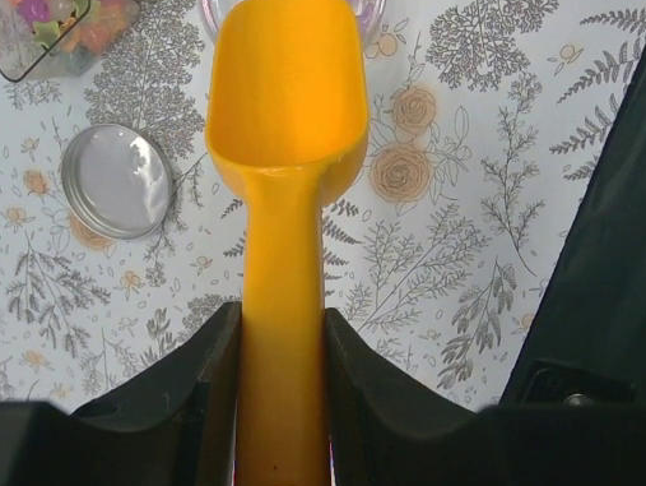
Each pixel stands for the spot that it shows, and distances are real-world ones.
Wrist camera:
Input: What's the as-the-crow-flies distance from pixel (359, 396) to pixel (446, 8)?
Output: Looks like 11.0 inches.
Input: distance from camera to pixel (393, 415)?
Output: The depth is 2.7 inches.
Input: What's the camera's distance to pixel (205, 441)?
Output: It's roughly 3.0 inches from the lens.
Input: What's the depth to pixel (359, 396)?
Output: Its depth is about 3.1 inches.
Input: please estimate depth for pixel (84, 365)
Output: Estimated at 17.0 inches.
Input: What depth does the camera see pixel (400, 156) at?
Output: Maybe 13.0 inches.
